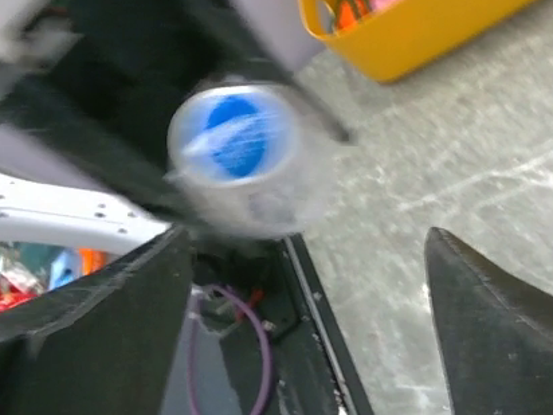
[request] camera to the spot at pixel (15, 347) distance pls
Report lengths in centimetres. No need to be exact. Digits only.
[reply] 7
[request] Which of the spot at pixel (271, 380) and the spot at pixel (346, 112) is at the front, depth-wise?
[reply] spot at pixel (271, 380)
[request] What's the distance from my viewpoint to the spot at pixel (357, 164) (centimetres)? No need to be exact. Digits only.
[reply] 63
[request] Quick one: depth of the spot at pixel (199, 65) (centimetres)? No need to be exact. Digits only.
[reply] 26
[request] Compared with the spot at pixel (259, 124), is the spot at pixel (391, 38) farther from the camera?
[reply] Yes
